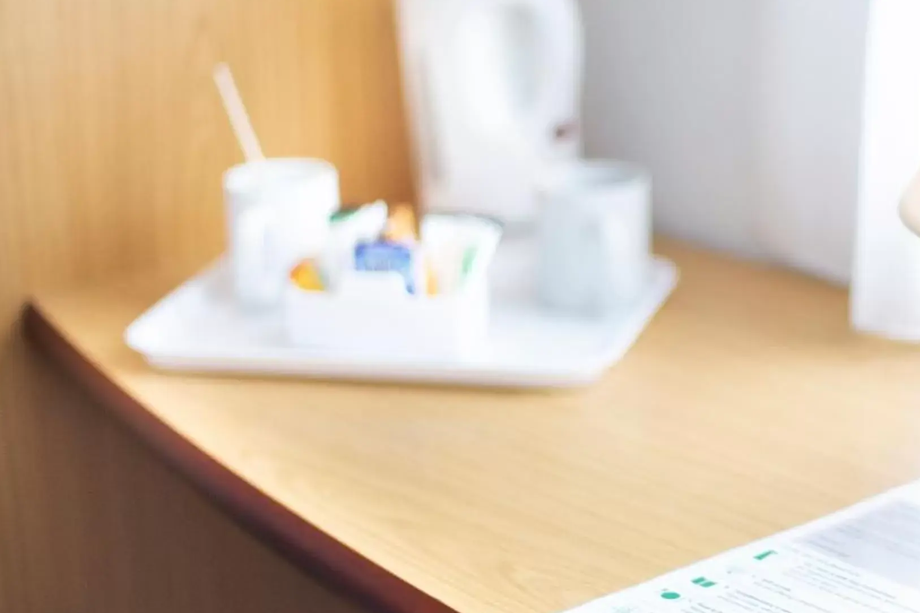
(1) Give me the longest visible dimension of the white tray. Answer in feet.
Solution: Probably 1.1 ft.
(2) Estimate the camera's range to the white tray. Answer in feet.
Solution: 5.4 ft, roughly.
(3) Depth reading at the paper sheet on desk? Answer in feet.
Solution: Approximately 4.5 ft.
